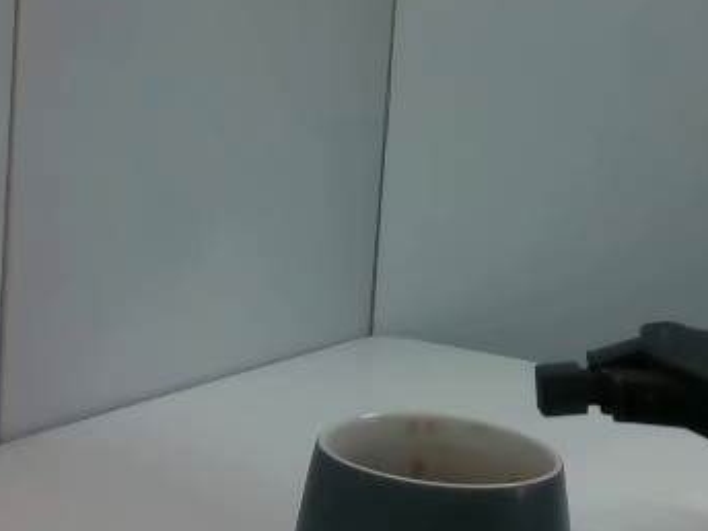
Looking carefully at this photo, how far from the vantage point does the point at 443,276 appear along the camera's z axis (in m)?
1.011

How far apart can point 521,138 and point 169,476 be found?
460mm

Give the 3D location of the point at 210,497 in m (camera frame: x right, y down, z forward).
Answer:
(-0.070, 0.113, 0.623)

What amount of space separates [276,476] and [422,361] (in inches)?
11.78

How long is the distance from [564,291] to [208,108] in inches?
14.37

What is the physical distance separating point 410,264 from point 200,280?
25.0 centimetres

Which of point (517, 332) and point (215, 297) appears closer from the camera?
point (215, 297)

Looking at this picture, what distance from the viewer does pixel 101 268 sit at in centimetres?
72.0

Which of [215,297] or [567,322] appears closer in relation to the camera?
[215,297]

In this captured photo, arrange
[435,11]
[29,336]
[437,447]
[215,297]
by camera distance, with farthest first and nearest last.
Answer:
[435,11]
[215,297]
[29,336]
[437,447]

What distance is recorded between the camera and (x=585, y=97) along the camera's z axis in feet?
3.236

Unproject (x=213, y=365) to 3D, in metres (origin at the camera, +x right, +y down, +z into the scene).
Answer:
(-0.093, 0.066, 0.830)

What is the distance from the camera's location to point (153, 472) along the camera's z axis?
0.653m

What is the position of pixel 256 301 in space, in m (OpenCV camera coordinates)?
(-0.067, 0.025, 0.862)

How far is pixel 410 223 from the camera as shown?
1.005 m

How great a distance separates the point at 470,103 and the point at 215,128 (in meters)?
0.268

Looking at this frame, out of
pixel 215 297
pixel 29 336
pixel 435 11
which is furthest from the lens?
pixel 435 11

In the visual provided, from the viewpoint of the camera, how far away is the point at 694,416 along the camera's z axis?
20.34 inches

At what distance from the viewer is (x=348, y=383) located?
860mm

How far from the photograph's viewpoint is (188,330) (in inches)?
31.52

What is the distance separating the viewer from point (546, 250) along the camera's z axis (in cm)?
100.7

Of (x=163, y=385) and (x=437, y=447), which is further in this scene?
(x=163, y=385)

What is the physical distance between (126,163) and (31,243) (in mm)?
83
